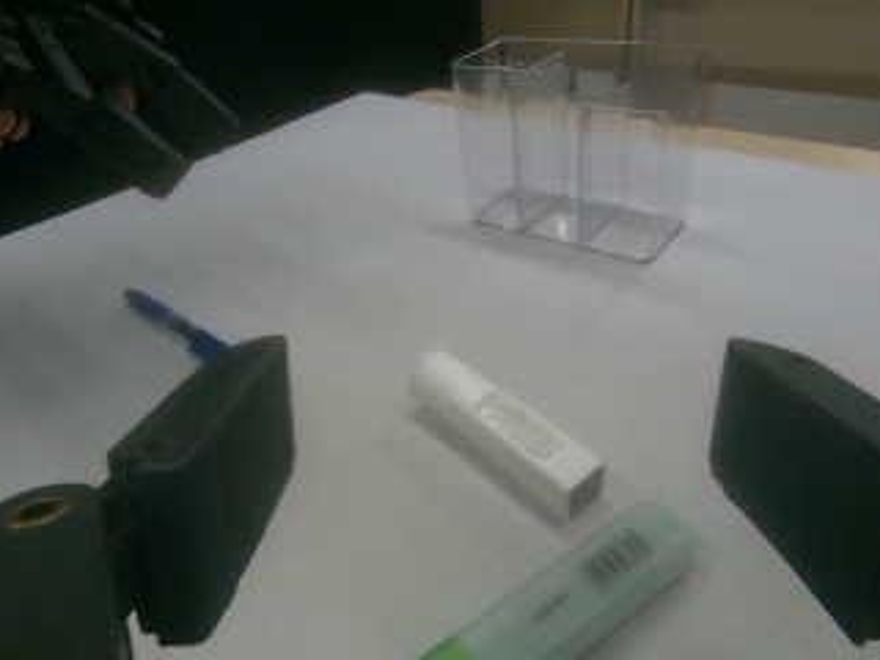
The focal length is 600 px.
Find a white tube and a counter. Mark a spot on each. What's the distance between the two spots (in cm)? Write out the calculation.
White tube: at (504, 430), depth: about 22.2 cm
Counter: at (831, 276), depth: about 30.7 cm
Gap in the image plane: about 18.9 cm
Depth gap = 30.7 - 22.2 = 8.5 cm
Distance = sqrt(gap in the image plane^2 + depth gap^2) = sqrt(18.9^2 + 8.5^2) = 20.7 cm
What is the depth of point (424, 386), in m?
0.249
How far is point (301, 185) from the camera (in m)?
0.486
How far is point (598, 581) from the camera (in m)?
0.176
